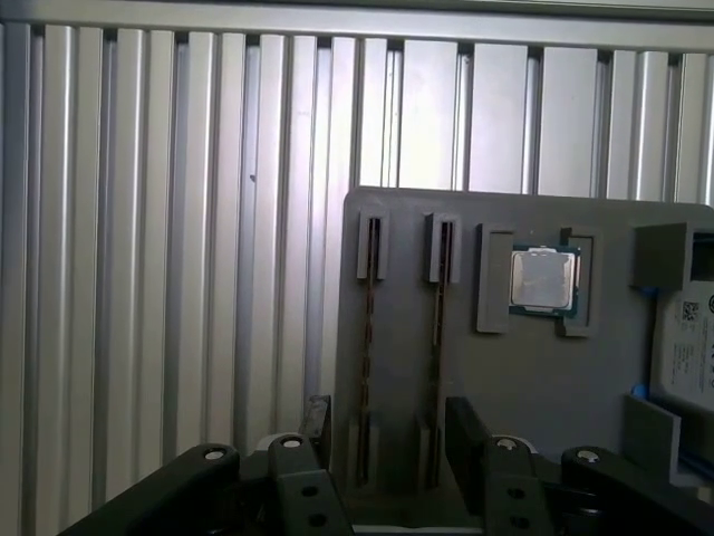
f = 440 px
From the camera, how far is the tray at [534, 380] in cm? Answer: about 24.1 centimetres
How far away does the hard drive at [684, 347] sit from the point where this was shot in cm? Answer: about 21.4 centimetres
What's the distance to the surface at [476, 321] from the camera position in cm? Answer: about 23.5 centimetres
